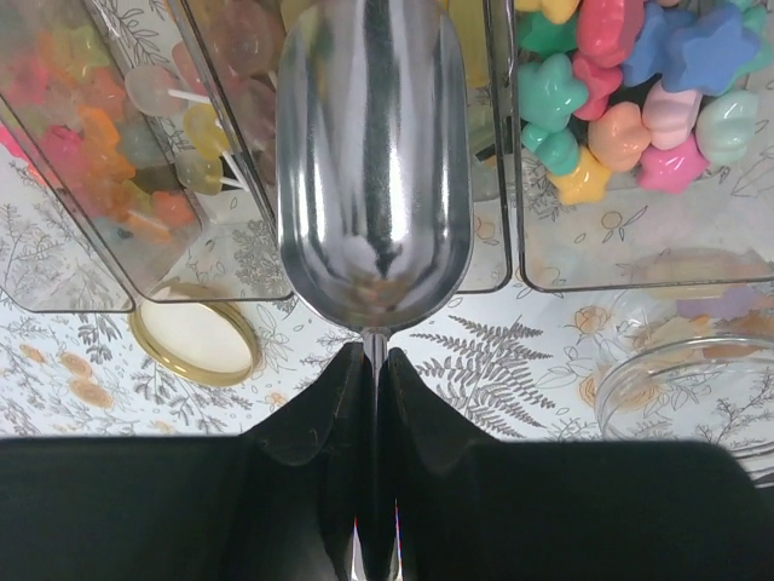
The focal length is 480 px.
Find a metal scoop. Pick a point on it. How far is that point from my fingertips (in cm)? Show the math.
Where the fingertips would meet: at (373, 352), depth ~ 14.9 cm
Metal scoop: at (375, 170), depth ~ 11.5 cm
Ahead = object depth - fingertip depth = 11.5 - 14.9 = -3.4 cm
Right of the fingertips ~ 0.1 cm
Down from the fingertips ~ -4.8 cm
Distance = sqrt(ahead**2 + right**2 + down**2) = sqrt((-3.4)**2 + 0.1**2 + (-4.8)**2) = 5.9 cm
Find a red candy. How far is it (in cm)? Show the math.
Location: (608, 23)
Edge pixels: (577, 33), (636, 33)
Size in the image = 636 - 577 = 59 px
Physical size ~ 1.6 cm
Depth = focal length * physical size / size in the image = 480 * 1.6 / 59 = 13.0 cm
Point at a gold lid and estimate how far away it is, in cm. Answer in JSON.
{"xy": [206, 375], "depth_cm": 33.7}
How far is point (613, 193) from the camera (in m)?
0.192
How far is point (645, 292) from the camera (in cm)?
22.0
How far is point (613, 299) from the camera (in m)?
0.227
